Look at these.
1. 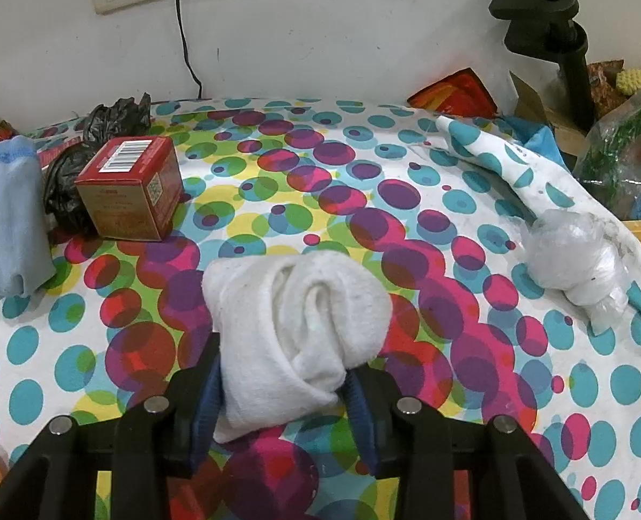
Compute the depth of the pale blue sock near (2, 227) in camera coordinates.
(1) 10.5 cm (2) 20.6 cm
1
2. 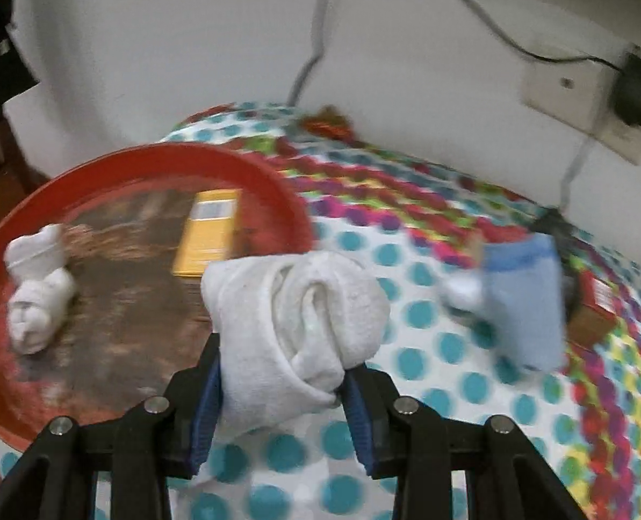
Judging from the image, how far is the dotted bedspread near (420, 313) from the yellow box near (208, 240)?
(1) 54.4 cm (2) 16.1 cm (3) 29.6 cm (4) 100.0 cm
2
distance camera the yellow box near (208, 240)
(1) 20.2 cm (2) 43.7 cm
1
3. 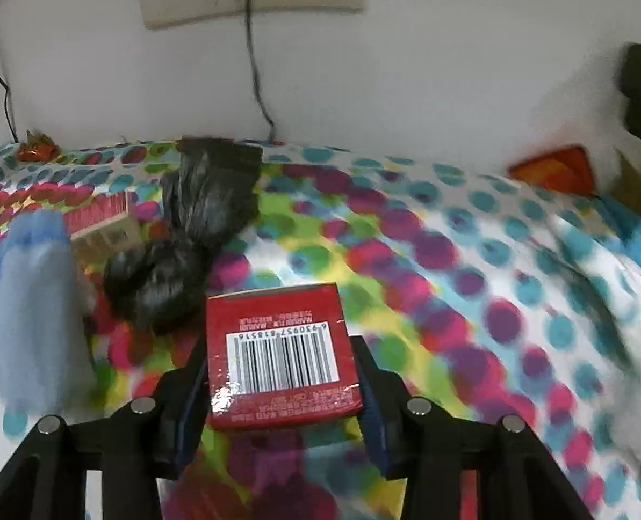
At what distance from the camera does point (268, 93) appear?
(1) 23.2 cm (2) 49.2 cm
1
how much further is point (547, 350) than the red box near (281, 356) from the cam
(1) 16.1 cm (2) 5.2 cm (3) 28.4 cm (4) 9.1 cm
2
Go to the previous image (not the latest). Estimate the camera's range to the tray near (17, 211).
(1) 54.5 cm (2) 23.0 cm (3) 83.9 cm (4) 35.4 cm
2
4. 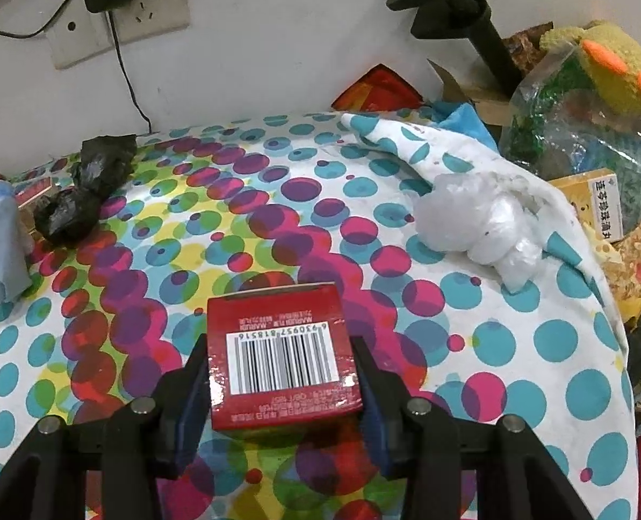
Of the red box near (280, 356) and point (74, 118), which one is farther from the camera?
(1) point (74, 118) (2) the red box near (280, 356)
1
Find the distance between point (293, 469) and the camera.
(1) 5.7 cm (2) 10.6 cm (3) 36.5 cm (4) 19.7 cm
2
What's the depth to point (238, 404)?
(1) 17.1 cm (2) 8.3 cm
2
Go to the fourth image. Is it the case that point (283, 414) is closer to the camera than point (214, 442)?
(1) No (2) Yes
2
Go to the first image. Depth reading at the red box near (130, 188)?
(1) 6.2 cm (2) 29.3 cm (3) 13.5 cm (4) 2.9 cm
3
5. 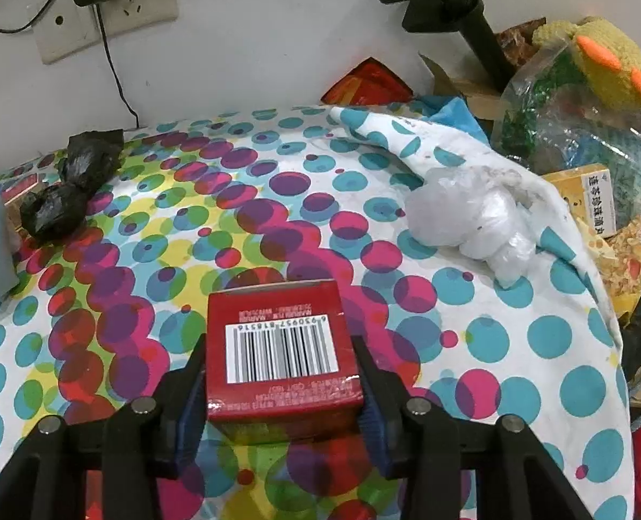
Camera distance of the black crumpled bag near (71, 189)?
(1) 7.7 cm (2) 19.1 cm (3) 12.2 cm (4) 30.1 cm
2
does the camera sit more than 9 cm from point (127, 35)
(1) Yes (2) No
1
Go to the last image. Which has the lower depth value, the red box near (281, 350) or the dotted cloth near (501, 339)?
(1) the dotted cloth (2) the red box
2
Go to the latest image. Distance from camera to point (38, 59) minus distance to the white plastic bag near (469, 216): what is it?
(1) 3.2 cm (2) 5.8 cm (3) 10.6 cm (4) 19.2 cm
2
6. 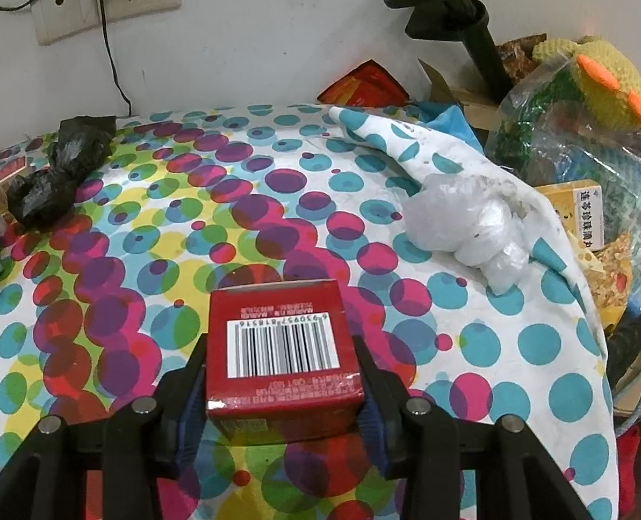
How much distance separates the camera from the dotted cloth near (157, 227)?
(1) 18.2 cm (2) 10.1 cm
1
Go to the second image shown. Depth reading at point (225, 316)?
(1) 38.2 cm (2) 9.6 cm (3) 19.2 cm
2
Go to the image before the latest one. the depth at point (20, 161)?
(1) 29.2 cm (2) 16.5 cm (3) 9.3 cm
1
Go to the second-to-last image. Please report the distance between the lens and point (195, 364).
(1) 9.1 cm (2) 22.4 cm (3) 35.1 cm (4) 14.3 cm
1
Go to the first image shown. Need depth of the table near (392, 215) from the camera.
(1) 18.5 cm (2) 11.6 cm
1
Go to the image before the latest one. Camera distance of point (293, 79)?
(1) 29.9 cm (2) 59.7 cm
1
